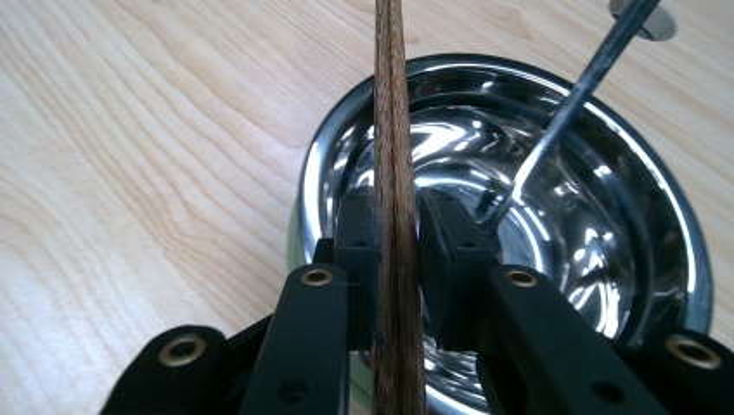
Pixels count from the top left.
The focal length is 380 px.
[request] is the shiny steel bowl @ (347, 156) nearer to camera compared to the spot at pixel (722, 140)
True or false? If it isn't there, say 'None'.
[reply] True.
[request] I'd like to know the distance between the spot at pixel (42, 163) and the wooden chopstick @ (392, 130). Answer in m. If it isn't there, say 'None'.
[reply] 0.158 m.
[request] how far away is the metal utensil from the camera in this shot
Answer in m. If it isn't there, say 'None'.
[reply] 0.149 m.
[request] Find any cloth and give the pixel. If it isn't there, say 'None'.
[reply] None
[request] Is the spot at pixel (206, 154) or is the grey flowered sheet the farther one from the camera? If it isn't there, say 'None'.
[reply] None
